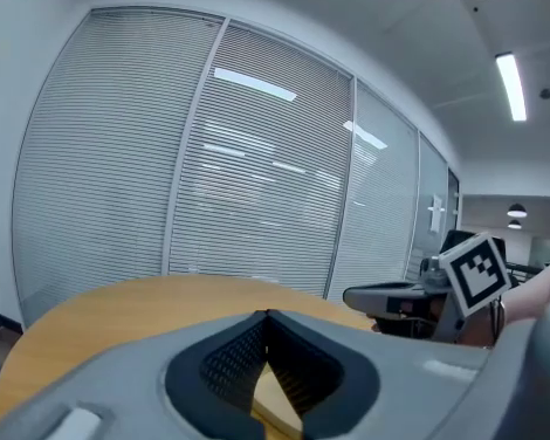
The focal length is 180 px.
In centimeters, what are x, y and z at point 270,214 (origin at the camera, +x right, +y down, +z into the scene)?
(-2.4, -3.2, 104.2)

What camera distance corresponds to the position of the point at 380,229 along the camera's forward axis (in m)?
1.423

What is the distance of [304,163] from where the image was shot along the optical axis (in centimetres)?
110.6

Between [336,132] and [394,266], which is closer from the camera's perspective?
[336,132]

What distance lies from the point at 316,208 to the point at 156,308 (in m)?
1.022

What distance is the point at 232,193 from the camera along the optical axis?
94.7cm

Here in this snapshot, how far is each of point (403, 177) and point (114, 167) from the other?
89.45 inches

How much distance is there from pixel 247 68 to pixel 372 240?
5.206 feet

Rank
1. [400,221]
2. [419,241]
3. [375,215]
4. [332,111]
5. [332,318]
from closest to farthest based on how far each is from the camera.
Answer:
[332,318] → [332,111] → [375,215] → [400,221] → [419,241]

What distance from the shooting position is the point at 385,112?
4.626 feet

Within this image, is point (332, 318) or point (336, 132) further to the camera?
point (336, 132)

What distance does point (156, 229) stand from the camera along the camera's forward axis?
31.69 inches

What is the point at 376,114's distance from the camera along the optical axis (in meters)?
1.356

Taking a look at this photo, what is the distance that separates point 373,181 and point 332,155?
18.49 inches

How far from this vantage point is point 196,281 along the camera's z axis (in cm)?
70.9

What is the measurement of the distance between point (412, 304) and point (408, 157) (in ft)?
6.760

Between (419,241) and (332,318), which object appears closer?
(332,318)

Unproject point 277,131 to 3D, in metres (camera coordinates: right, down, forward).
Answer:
(0.019, -0.545, 1.023)

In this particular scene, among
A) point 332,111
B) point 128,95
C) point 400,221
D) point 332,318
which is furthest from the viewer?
point 400,221

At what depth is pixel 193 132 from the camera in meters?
0.843

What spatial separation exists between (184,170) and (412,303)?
992 mm

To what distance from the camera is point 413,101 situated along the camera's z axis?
165.9cm

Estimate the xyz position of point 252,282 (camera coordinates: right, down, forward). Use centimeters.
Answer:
(-11.1, 30.5, 82.3)
